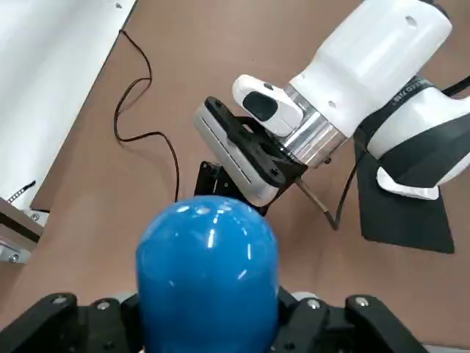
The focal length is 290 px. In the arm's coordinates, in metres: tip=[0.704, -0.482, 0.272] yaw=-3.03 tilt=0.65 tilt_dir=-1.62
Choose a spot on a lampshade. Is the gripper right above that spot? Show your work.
Lampshade: pixel (206, 257)
Where the gripper would land: (221, 272)
Offset right in the picture ≈ -0.008 m
Offset up in the picture ≈ -0.009 m (as if seen from straight overhead; perspective puts the point's pixel above the landing spot)
Picture right, in the arm's axes = (cos(yaw), sin(yaw)) = (cos(-3.03), sin(-3.03)) = (-0.994, -0.111)
Picture up, in the arm's axes = (-sin(yaw), cos(yaw)) = (0.111, -0.994)
Move = offset right × picture right + offset up × picture up = -0.008 × (-0.994, -0.111) + (-0.009) × (0.111, -0.994) = (0.007, 0.010) m
Target = tip + move = (0.704, -0.482) + (0.007, 0.010) = (0.711, -0.472) m
Length of the move = √(0.007² + 0.010²) = 0.012 m
Lined up (within 0.02 m)? 0.012 < 0.02, so yes
